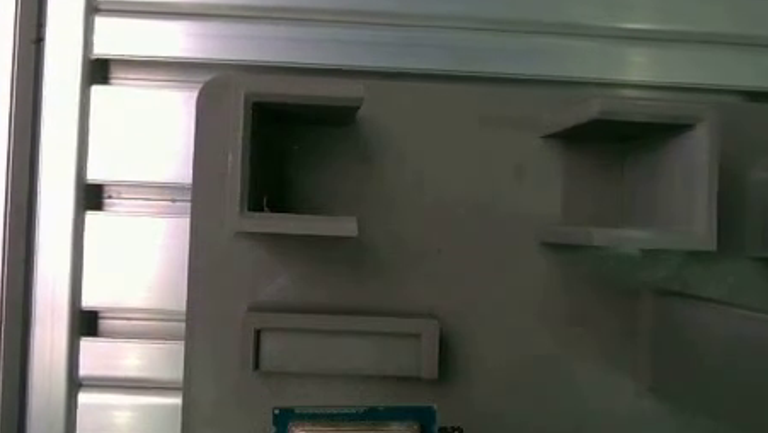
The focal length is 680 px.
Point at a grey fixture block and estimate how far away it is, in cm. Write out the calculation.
Position in the image: (639, 157)
Edges: (561, 171), (718, 175)
Span in pixels = √((718 − 561)² + (175 − 171)²) = 157 px
Real span ≈ 4.7 cm
Distance from the camera = focal length × real span ÷ span in pixels = 680 × 4.7 ÷ 157 = 20.4 cm
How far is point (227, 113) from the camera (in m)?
0.209
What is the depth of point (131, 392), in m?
0.212
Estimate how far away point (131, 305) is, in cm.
21.3
